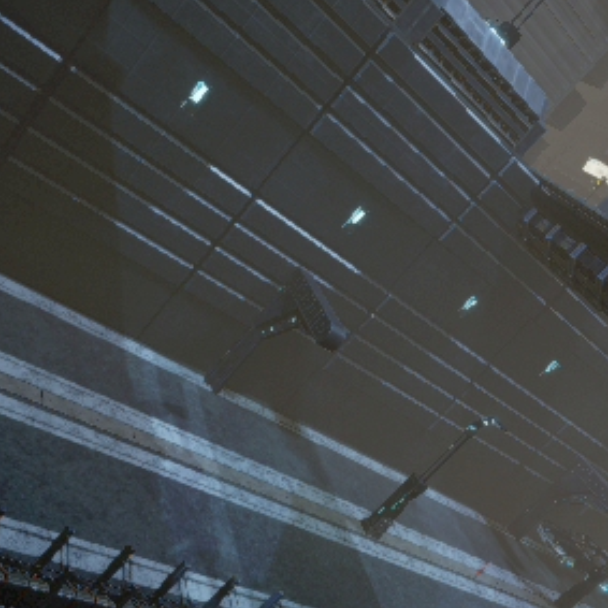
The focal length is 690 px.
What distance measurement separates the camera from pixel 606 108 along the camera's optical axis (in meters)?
57.5

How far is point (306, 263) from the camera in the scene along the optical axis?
71.4ft

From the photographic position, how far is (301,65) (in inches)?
732

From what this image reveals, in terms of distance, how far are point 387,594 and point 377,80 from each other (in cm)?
1475

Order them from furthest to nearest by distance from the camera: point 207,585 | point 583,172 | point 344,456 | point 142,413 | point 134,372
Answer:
point 583,172 > point 344,456 > point 134,372 > point 142,413 > point 207,585

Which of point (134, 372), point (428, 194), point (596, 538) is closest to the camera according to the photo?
point (134, 372)

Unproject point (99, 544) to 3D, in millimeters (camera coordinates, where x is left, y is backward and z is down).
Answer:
(4016, -13793, 4796)

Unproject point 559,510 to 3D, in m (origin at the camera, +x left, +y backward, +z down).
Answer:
(-12.66, -33.12, 10.19)

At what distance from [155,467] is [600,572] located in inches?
798

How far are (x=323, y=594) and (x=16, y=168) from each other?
1347 centimetres

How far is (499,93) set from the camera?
21.1 m

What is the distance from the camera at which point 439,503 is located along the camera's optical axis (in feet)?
93.8

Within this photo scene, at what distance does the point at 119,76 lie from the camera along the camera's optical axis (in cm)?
1774

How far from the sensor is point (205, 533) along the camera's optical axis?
53.6 ft

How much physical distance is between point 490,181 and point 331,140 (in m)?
5.80

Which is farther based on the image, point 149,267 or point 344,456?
point 344,456

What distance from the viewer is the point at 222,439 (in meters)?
20.5

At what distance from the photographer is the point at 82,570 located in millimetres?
12980

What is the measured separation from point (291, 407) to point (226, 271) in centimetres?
634

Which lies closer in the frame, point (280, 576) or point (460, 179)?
point (280, 576)

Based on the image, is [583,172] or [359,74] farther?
[583,172]

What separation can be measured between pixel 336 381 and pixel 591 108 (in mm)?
47420

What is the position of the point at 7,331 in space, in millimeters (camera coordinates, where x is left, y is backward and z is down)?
(7325, -17471, 717)
